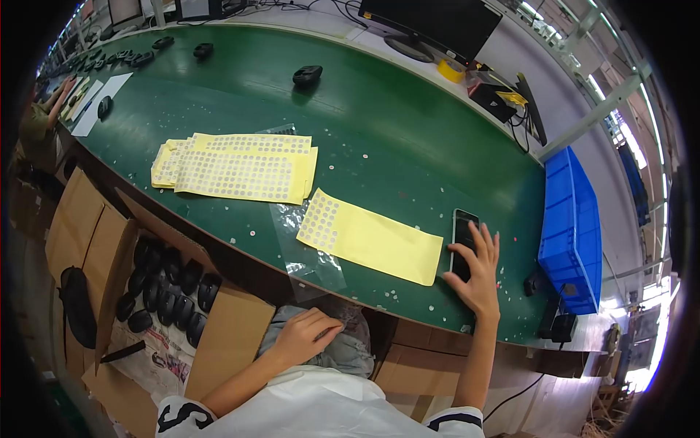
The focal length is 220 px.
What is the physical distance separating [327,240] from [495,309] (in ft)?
1.145

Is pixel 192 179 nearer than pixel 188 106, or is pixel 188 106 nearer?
pixel 192 179

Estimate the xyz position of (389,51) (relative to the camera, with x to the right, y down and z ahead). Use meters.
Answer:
(0.159, -0.625, 0.627)

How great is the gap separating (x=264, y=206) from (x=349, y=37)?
693 mm

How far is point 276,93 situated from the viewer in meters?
0.453

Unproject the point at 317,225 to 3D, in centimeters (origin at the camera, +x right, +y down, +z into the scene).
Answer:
(-4.5, 0.4, 36.3)

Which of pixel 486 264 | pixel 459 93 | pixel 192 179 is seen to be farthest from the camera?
pixel 459 93

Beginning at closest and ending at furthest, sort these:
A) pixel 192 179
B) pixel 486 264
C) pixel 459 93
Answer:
pixel 192 179 → pixel 486 264 → pixel 459 93

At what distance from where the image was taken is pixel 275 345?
35.4 centimetres

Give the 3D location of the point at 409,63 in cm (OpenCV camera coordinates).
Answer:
(22.8, -57.1, 62.8)

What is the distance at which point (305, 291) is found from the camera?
332mm

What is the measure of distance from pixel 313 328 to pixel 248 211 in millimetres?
224

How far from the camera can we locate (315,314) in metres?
0.376

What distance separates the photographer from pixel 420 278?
366mm

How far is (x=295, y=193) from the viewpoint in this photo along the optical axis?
371 mm

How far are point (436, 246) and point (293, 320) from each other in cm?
29.1

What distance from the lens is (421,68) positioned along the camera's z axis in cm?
63.3

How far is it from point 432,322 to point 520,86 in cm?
89.7

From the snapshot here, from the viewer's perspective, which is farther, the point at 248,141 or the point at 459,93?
the point at 459,93

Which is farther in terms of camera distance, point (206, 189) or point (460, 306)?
point (460, 306)

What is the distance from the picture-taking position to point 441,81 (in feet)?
2.080

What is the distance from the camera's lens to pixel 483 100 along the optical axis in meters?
0.605

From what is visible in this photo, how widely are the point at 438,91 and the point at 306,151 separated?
56.5 centimetres
